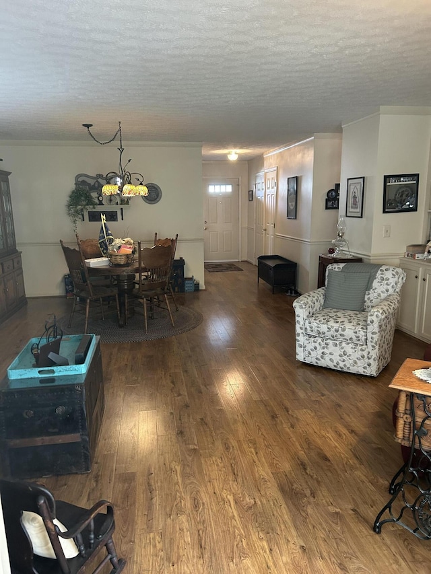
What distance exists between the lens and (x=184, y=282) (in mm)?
6949

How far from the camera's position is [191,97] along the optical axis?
376cm

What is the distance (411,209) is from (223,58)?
306cm

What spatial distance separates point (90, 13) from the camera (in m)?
2.09

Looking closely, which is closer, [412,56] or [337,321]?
[412,56]

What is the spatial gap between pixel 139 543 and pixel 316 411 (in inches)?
63.8

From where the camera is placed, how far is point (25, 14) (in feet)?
6.89

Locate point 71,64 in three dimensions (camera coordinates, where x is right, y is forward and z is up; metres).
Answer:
(-1.01, 2.86, 1.57)

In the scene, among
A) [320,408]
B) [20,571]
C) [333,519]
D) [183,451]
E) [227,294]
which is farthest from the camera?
[227,294]

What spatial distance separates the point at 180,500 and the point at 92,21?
261 cm

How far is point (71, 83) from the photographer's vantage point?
333 cm

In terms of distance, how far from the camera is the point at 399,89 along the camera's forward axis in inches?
145

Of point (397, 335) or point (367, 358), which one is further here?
point (397, 335)

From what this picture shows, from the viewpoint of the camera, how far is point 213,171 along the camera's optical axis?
387 inches

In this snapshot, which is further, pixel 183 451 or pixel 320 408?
pixel 320 408

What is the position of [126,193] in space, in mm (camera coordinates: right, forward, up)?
(-1120, 5094, 1175)

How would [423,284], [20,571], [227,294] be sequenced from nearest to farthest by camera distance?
[20,571], [423,284], [227,294]

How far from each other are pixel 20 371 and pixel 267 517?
60.8 inches

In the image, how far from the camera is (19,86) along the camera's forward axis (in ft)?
11.2

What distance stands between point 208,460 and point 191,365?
1488mm

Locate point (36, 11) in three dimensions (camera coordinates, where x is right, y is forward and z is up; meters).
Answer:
(-0.91, 2.07, 1.41)

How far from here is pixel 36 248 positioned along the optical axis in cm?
666

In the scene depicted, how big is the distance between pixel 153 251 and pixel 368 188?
264 cm
